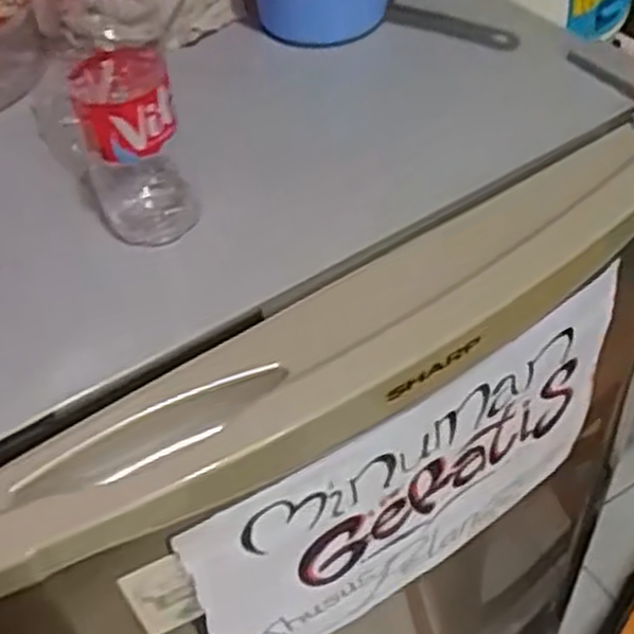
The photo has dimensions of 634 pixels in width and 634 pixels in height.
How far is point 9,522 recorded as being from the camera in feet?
1.191

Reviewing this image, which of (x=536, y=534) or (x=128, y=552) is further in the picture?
(x=536, y=534)

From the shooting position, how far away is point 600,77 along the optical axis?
55.3 cm

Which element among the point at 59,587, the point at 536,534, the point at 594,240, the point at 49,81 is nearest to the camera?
the point at 59,587

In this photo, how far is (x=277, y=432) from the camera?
0.386 metres

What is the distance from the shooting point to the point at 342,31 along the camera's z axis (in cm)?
61.5

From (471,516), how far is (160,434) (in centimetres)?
26.9

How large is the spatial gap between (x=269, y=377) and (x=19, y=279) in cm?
17.2

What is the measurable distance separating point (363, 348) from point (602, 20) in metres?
0.526

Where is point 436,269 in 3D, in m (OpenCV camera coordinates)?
(0.062, -0.025, 0.445)

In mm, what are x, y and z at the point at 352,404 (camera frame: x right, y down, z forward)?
(16, 41, 400)

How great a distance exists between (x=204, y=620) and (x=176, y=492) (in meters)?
0.135

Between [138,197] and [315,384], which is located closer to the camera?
[315,384]

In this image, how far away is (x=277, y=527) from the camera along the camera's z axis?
440 millimetres

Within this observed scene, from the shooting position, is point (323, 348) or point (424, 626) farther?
point (424, 626)

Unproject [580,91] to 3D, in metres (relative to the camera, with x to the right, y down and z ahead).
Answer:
(0.172, -0.148, 0.556)

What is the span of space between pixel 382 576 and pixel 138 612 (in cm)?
17.8

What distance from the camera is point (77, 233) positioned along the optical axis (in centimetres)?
48.4

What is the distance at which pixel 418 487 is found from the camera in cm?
50.1

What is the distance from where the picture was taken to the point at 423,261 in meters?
0.454

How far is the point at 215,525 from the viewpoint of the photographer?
408 mm

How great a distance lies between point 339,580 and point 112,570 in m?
0.172

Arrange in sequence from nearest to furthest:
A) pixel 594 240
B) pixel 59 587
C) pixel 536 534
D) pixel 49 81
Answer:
1. pixel 59 587
2. pixel 594 240
3. pixel 49 81
4. pixel 536 534
